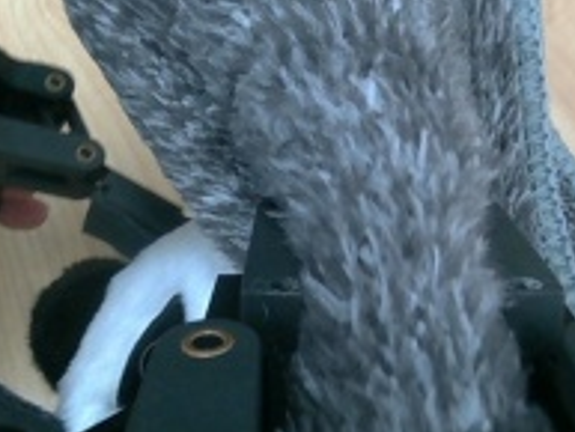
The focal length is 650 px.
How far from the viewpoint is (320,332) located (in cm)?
7.8

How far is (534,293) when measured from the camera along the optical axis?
0.255 feet

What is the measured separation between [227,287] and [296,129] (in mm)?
24

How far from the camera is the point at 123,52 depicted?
0.355 feet

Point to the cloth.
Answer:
(347,37)

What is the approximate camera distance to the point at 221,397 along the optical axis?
0.212 feet

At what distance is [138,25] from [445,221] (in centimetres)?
6.2

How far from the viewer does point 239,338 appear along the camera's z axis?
0.245 feet

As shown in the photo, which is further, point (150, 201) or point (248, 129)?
point (150, 201)

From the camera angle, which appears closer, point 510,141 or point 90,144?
point 510,141

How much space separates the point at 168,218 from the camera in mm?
174

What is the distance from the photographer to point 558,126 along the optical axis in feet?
0.77

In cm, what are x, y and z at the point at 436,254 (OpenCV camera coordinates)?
(1.8, 0.5, 7.8)

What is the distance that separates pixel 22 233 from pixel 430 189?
21.4 centimetres

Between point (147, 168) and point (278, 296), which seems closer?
point (278, 296)

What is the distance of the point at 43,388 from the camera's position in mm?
231

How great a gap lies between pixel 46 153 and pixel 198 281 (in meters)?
0.07

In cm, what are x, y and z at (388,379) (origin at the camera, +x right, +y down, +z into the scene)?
(1.1, 1.8, 7.3)
